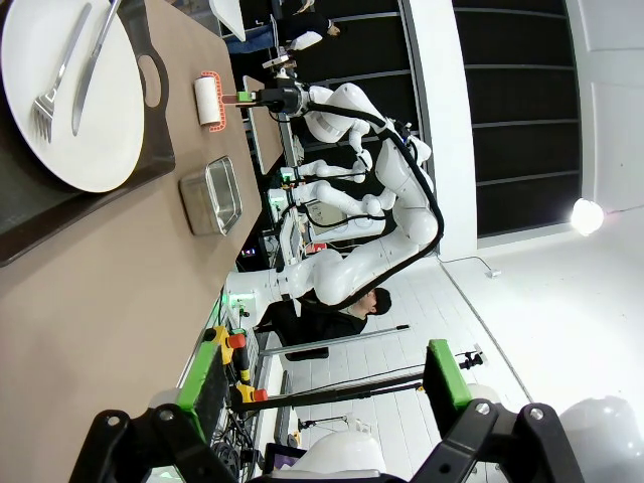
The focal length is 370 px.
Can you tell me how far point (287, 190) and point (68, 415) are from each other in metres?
2.27

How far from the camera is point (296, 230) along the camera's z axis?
2833mm

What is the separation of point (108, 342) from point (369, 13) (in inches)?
203.75

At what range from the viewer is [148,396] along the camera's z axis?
369mm

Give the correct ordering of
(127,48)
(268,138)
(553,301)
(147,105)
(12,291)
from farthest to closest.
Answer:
(553,301) → (268,138) → (147,105) → (127,48) → (12,291)

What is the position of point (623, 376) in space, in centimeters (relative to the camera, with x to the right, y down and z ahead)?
(259.7, 111.0, 220.9)

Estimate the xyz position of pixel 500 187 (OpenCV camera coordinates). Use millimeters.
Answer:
(2587, -858, 4773)

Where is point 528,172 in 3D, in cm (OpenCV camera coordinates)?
(304.2, -109.3, 467.1)

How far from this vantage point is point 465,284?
4.31m

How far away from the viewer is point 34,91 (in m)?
0.22

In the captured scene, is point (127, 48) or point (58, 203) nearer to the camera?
point (58, 203)

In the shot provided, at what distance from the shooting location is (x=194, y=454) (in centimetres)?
8.3

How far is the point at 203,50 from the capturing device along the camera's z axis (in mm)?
803

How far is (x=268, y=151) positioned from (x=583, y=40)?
16.119 feet

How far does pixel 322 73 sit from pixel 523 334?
4025mm

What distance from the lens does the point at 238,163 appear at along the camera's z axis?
1.02 metres

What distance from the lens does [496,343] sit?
3166 millimetres

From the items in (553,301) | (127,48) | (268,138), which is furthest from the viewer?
(553,301)

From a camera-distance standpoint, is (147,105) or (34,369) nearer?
(34,369)

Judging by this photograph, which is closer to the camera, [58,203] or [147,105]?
[58,203]

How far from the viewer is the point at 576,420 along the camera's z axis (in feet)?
1.69

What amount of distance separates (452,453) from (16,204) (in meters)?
0.32

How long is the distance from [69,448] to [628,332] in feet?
13.42
